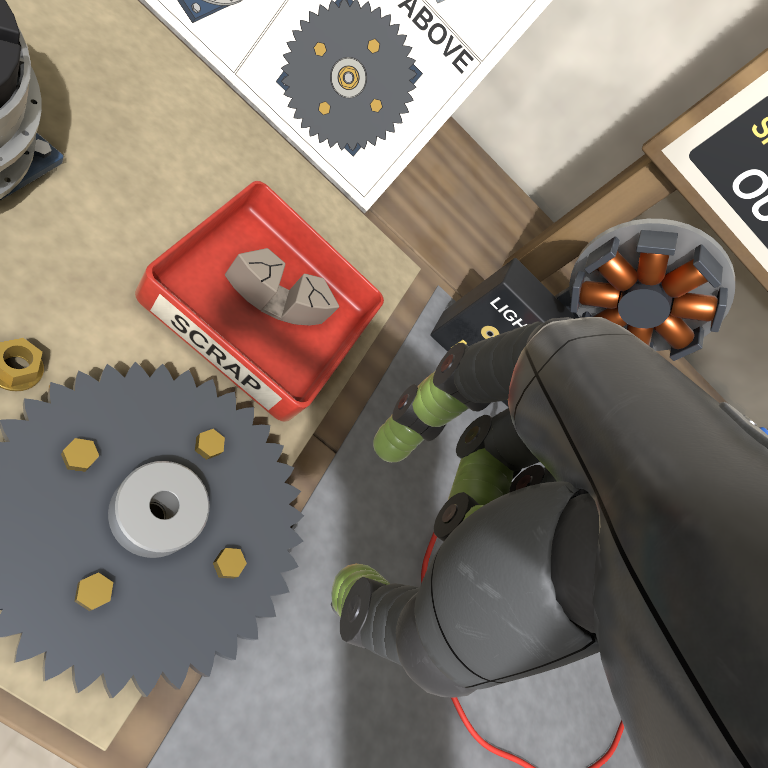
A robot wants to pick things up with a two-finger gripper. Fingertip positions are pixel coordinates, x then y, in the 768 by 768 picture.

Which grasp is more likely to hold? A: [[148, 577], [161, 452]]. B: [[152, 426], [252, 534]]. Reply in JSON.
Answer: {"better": "A", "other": "slips"}

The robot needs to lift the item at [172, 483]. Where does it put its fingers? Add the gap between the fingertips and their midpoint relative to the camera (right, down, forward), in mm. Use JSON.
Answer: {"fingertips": [[110, 459], [201, 563]], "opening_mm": 65, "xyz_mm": [-107, 60, 284]}

